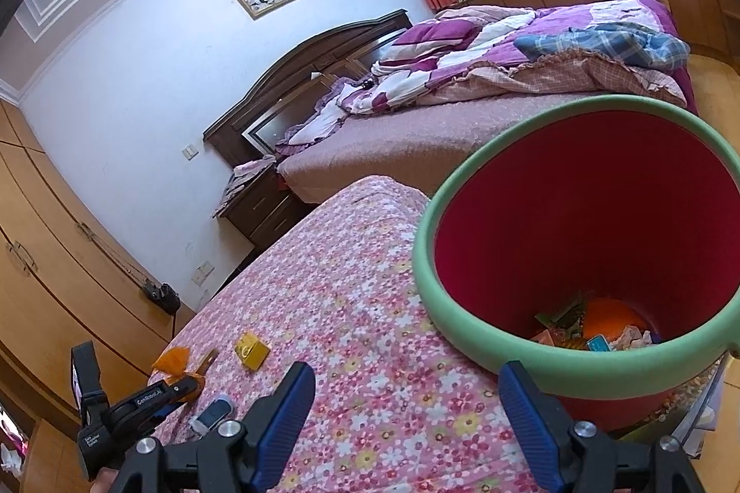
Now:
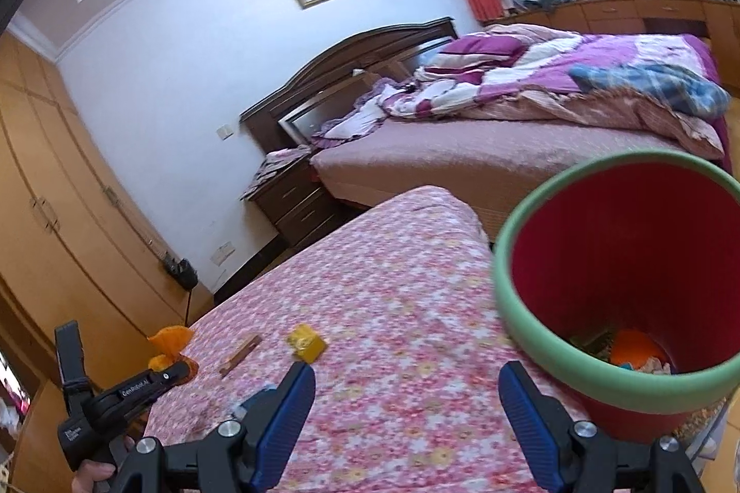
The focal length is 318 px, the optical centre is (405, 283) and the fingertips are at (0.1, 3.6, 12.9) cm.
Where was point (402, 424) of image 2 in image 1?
[329, 426]
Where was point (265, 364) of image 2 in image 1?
[221, 376]
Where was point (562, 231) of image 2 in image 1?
[504, 200]
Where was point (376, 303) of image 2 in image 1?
[312, 302]
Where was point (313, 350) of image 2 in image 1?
[256, 357]
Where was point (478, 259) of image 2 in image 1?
[410, 242]
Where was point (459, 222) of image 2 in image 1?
[396, 207]
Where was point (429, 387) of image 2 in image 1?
[354, 384]
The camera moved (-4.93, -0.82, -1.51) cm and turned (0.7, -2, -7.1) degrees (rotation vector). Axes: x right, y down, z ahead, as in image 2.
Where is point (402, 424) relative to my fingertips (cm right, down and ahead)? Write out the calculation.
In image 1: (329, 426)
Lens distortion: too large to triangulate
Depth ~ 19.5 cm
Right of the camera ~ -0.2 cm
Down from the camera ~ 9.3 cm
From the fingertips = (right, down, depth) - fingertips = (-0.2, 9.3, 19.5) - (0.1, 3.6, 12.9) = (-0.3, 5.7, 6.6) cm
Between the fingers? no
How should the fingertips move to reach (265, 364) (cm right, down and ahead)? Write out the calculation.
In image 1: (221, 376)
Lens distortion: too large to triangulate
Depth ~ 31.7 cm
Right of the camera ~ -15.4 cm
Down from the camera ~ 8.9 cm
From the fingertips = (right, down, depth) - fingertips = (-15.4, 8.9, 31.7) - (0.1, 3.6, 12.9) = (-15.5, 5.3, 18.8) cm
Between the fingers? no
